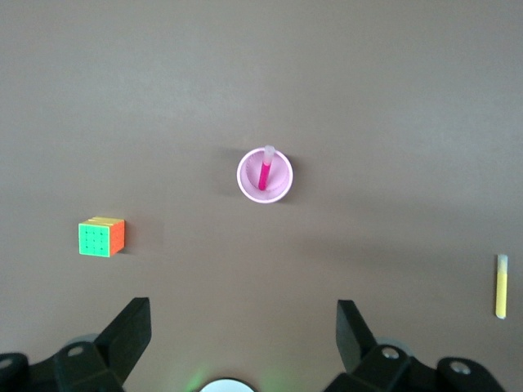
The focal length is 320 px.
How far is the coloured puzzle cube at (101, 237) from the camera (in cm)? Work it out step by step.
Physical size ≈ 8.0 cm
Opposite edges: (101, 216), (101, 256)
Size in the image = 256 − 216 = 40 px
Distance from the camera = focal length × physical size / size in the image = 320 × 8.0 / 40 = 64.0 cm
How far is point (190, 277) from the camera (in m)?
0.65
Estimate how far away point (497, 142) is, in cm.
57.9
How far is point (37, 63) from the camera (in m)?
0.59
